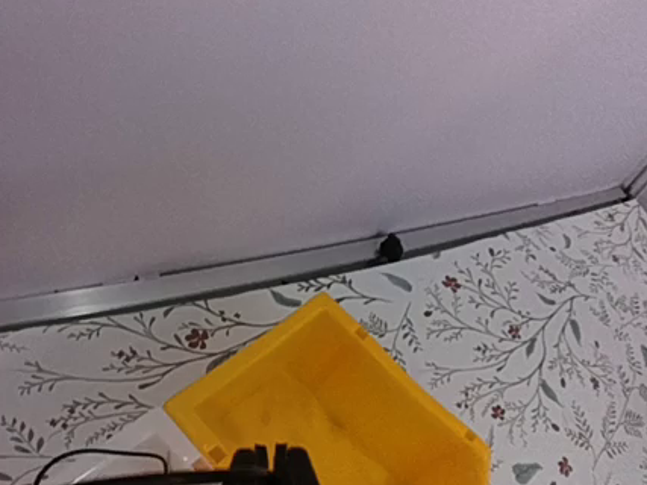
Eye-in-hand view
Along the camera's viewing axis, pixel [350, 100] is 0.319 meters out.
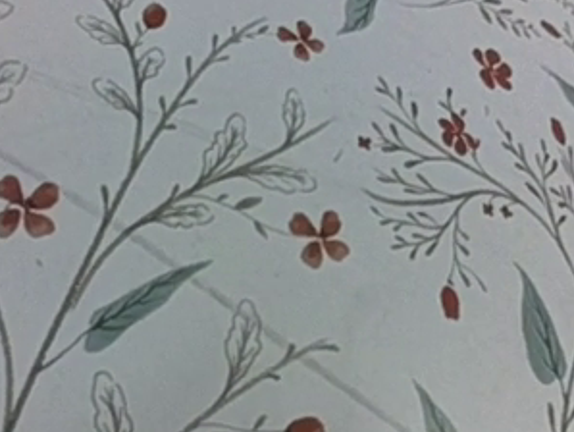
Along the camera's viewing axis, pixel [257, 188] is 0.141 meters out.
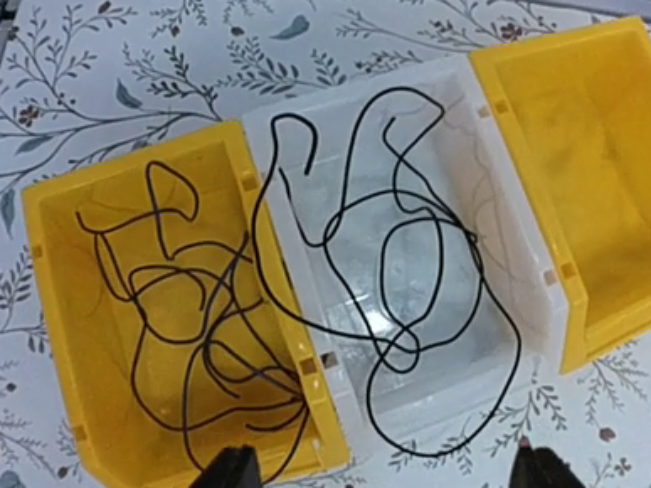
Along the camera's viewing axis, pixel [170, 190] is 0.299 meters out.
